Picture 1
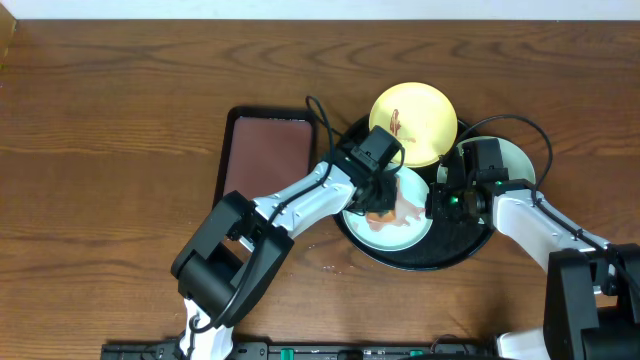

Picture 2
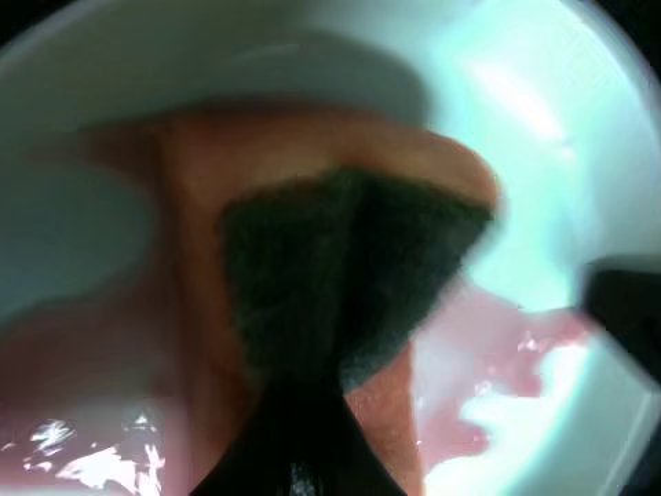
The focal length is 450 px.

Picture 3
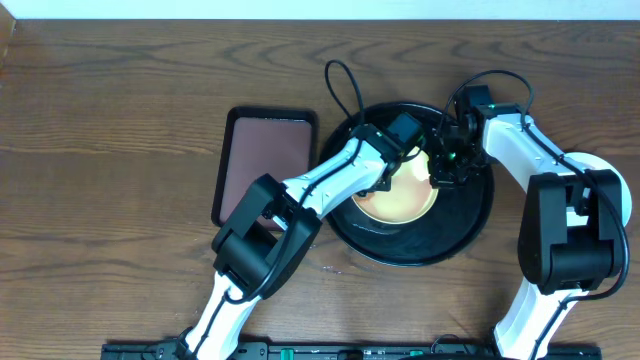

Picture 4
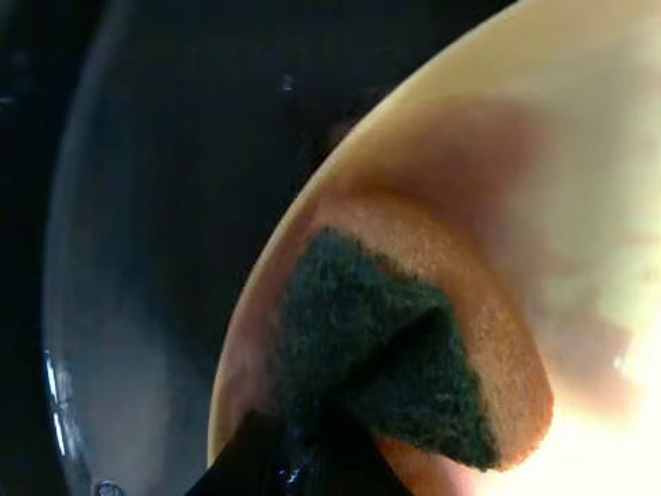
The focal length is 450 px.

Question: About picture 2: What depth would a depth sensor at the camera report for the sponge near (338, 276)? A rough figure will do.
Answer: around 10 centimeters

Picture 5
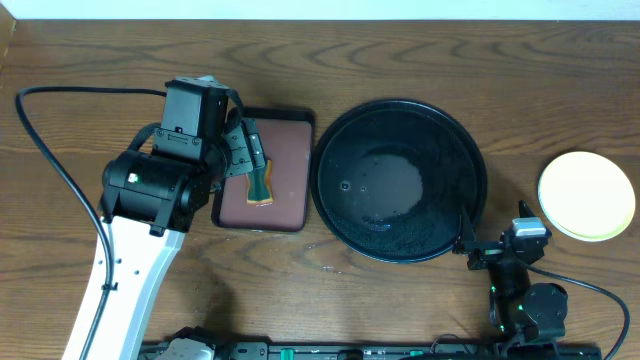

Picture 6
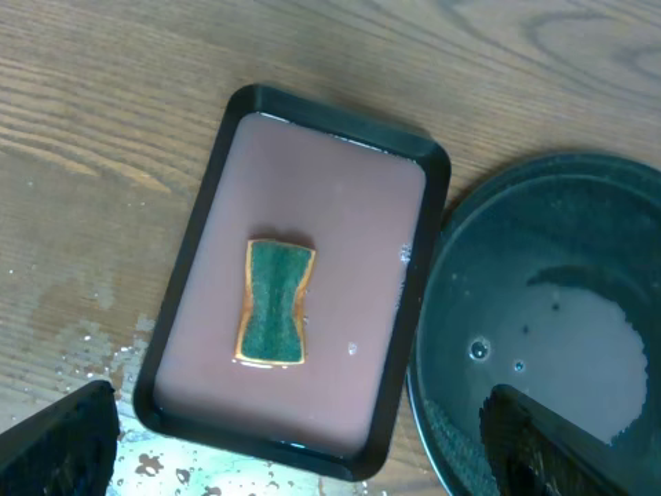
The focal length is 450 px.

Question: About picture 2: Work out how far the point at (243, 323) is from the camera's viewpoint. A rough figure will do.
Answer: around 10 centimeters

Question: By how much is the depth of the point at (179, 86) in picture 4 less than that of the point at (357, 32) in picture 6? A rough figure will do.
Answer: 33 centimeters

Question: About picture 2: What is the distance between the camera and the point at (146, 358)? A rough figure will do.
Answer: around 10 centimeters

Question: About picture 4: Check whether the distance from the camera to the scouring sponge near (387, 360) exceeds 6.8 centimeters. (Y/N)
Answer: Y

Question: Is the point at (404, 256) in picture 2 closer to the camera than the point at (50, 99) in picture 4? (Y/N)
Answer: N

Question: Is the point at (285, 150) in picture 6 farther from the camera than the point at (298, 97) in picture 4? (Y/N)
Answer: Y

